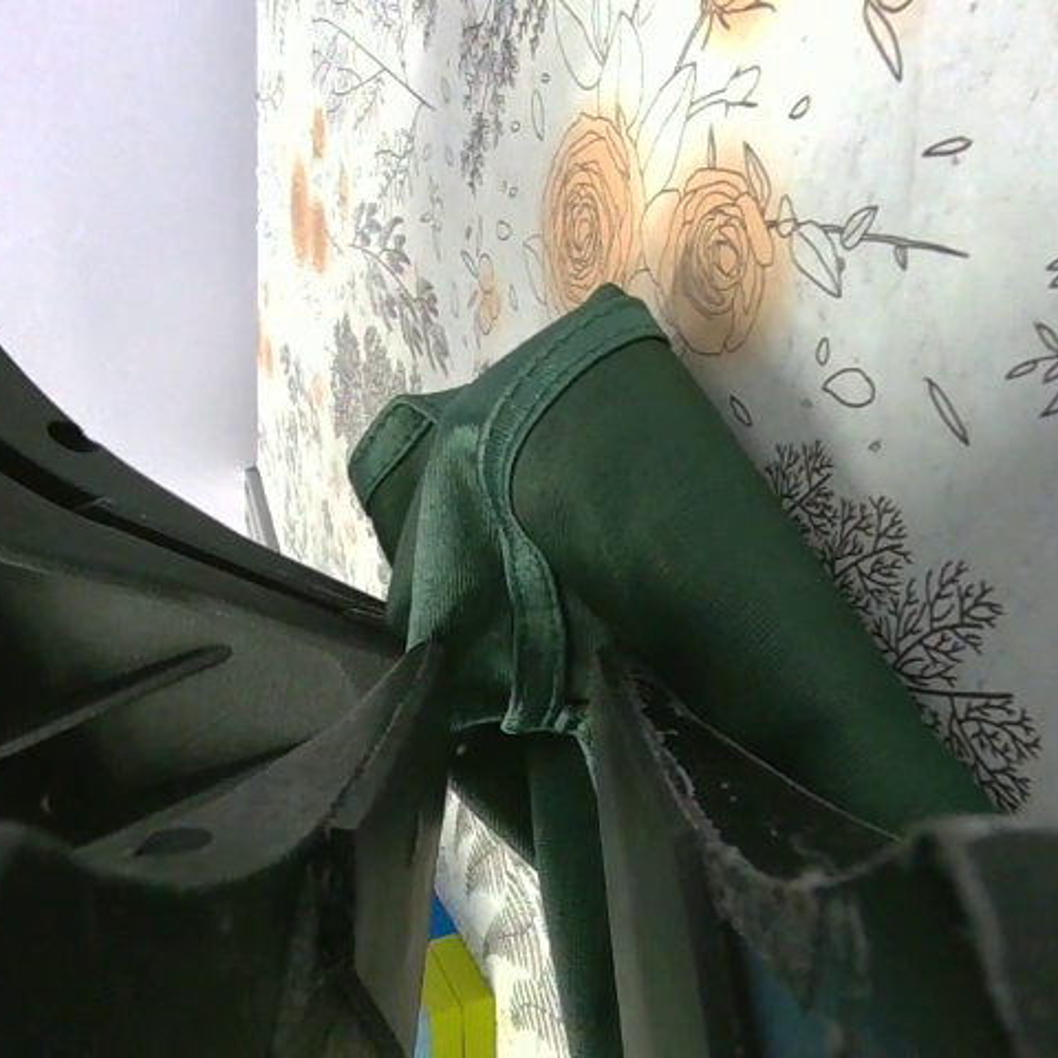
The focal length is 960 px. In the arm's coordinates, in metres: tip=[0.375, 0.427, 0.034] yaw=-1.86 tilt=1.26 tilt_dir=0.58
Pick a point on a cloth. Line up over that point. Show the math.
Cloth: pixel (583, 527)
Going straight down, the gripper lands at: (519, 656)
Error right in the image ≈ 0.015 m
Error up in the image ≈ 0.023 m
Image right, in the arm's axes = (cos(yaw), sin(yaw)) = (cos(-1.86), sin(-1.86)) = (-0.285, -0.958)
Image up, in the arm's axes = (-sin(yaw), cos(yaw)) = (0.958, -0.285)
Move = error right × image right + error up × image up = 0.015 × (-0.285, -0.958) + 0.023 × (0.958, -0.285) = (0.018, -0.021) m
Goal = tip + move = (0.375, 0.427) + (0.018, -0.021) = (0.393, 0.406) m
Length of the move = √(0.018² + (-0.021)²) = 0.028 m
Already lined up (within 0.02 m)? 0.028 ≥ 0.02, so no
